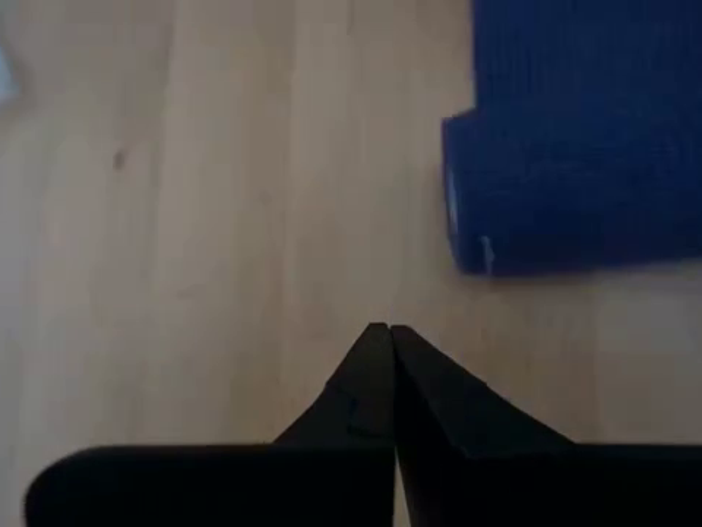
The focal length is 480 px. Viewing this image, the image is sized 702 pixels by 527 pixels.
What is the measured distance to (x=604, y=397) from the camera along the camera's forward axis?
12.0 centimetres

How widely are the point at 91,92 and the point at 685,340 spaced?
0.193m

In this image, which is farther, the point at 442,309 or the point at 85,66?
the point at 85,66

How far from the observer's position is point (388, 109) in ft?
0.466

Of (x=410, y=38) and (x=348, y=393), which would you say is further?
(x=410, y=38)

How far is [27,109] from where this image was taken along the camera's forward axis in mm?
162

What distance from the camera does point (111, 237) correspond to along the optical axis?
5.83 inches

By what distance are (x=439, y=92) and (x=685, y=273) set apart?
0.083m

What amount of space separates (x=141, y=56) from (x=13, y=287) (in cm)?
8.7

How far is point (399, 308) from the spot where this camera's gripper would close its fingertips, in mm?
24

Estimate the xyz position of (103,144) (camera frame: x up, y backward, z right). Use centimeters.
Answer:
(3.9, -15.5, -8.2)

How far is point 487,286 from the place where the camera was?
12.9cm

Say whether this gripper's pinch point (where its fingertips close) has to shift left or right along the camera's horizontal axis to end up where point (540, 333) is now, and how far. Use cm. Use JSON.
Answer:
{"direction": "right", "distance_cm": 4.0}

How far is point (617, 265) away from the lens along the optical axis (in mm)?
124

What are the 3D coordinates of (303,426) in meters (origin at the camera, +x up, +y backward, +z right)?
(-0.022, -0.062, -0.006)

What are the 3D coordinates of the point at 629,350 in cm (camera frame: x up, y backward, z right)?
(-2.2, -12.1, 7.2)

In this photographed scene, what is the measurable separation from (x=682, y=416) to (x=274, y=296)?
0.363 feet

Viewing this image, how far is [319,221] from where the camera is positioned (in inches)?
5.48

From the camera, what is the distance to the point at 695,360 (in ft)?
0.388

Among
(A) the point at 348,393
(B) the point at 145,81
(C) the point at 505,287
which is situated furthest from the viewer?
(B) the point at 145,81

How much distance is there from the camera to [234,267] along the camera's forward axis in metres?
0.140

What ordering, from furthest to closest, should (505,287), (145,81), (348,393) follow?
(145,81), (505,287), (348,393)

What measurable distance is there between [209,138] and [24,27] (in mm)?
87

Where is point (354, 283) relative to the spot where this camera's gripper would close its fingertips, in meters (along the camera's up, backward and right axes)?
(0.014, -0.025, -0.009)

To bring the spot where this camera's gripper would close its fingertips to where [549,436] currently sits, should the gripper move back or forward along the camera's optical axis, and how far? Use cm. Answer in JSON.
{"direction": "back", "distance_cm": 4.9}

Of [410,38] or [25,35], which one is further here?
[25,35]

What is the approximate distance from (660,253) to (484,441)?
0.092 meters
